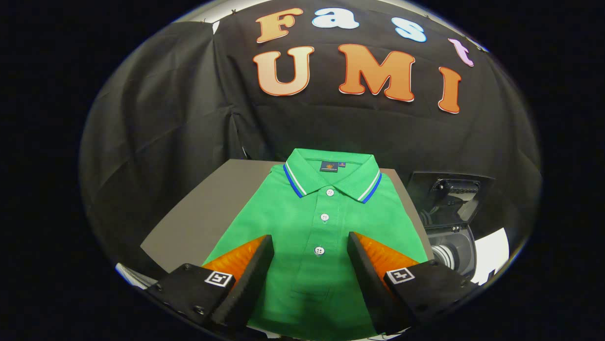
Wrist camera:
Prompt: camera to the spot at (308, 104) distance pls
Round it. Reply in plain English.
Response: The camera is 70 centimeters from the spot at (308, 104).

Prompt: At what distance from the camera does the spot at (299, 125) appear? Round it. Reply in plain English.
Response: 77 centimeters from the camera.

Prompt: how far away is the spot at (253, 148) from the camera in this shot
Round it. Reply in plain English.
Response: I'd estimate 92 centimeters.

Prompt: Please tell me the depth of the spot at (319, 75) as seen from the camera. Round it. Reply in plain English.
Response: It's 60 centimeters away.

